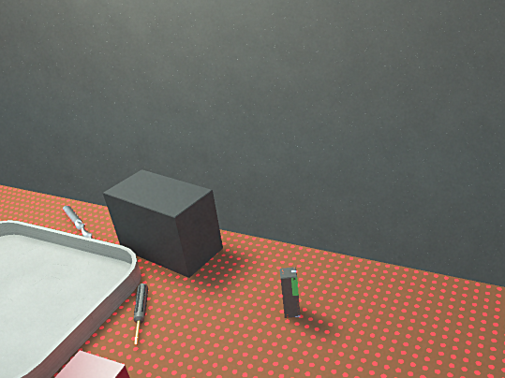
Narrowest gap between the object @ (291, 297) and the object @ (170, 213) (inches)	5
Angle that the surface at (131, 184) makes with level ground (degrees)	0
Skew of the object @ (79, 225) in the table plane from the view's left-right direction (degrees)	55
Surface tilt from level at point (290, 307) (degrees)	90
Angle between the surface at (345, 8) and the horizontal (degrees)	90
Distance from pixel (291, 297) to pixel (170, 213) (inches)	6
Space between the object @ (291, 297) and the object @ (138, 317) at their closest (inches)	6
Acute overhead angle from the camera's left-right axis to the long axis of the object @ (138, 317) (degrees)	84
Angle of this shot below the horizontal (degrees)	30
